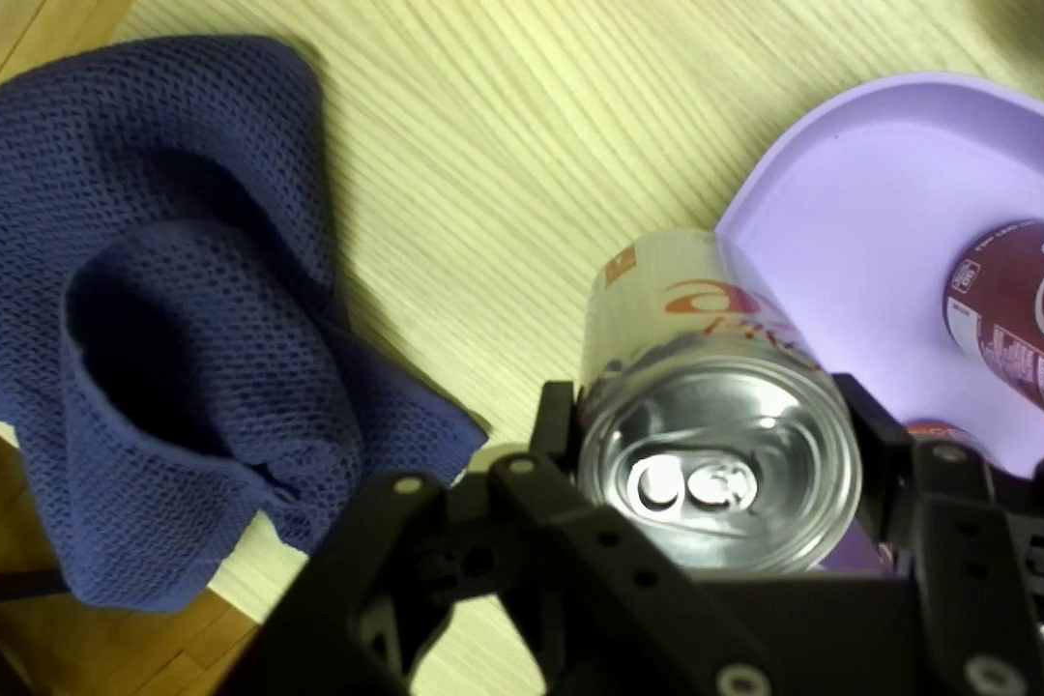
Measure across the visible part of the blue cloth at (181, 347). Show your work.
Real span ≈ 18.6 cm
Opposite edges: (47, 63), (258, 511)
Apparent span = √((258 - 47)² + (511 - 63)²) = 495 px
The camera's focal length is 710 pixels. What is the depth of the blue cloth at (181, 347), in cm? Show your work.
Distance = focal length × real span / apparent span = 710 × 18.6 / 495 = 26.7 cm
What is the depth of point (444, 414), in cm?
30.6
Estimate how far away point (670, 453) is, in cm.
13.6
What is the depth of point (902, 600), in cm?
9.3
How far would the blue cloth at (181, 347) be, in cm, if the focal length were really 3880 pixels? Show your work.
Distance = focal length × real span / apparent span = 3880 × 18.6 / 495 = 145.8 cm
